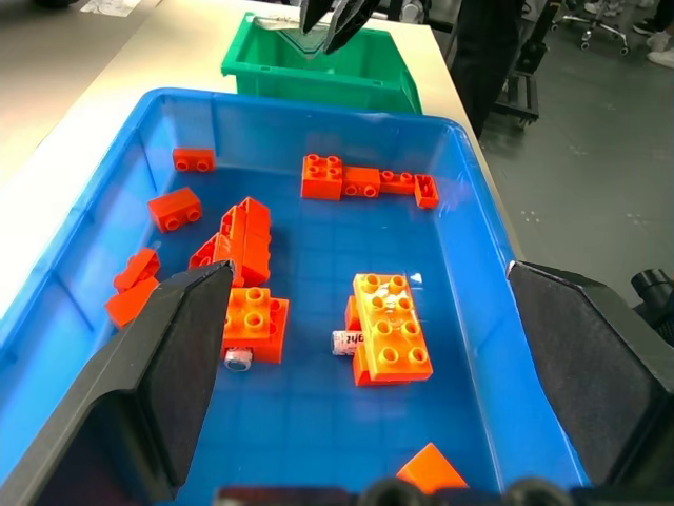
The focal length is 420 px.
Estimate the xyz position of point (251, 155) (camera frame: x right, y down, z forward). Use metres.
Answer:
(-0.067, -0.076, 0.321)

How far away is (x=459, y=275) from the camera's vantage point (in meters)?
0.26

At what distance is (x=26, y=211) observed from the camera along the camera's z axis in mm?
270

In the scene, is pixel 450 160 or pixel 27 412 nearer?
pixel 27 412

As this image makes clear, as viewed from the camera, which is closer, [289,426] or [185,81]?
[289,426]

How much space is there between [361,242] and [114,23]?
0.45 meters

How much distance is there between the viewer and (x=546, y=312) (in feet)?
0.27

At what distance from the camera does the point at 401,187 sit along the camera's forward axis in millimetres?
325

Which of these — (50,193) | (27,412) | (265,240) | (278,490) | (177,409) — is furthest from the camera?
(50,193)

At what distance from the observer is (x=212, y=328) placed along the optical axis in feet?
0.28

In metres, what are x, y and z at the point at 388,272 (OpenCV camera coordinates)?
(0.033, 0.012, 0.274)

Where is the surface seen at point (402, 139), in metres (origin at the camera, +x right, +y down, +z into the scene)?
(0.050, -0.088, 0.318)

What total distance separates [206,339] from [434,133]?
276mm

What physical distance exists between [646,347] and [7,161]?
39.0 centimetres

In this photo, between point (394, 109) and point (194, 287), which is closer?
point (194, 287)

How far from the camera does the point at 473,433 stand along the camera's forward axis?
0.686 feet

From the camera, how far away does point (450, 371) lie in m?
0.23

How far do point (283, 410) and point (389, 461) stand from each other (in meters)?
0.06

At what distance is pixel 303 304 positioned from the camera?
0.25 metres

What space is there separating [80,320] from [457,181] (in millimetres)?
237

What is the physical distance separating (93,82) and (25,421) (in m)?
0.35

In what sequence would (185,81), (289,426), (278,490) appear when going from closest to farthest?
(278,490), (289,426), (185,81)

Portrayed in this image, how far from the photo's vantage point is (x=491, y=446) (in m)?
0.20
